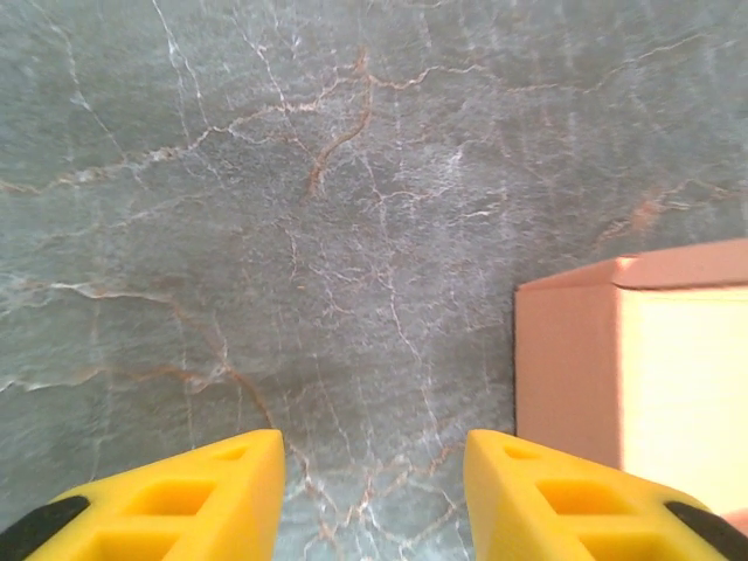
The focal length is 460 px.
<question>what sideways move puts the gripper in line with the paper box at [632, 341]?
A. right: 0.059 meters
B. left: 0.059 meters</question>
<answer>A</answer>
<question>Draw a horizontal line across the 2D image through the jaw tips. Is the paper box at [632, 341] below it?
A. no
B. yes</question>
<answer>A</answer>
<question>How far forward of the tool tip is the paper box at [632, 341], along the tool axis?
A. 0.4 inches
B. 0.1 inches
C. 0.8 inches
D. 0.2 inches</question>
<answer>C</answer>
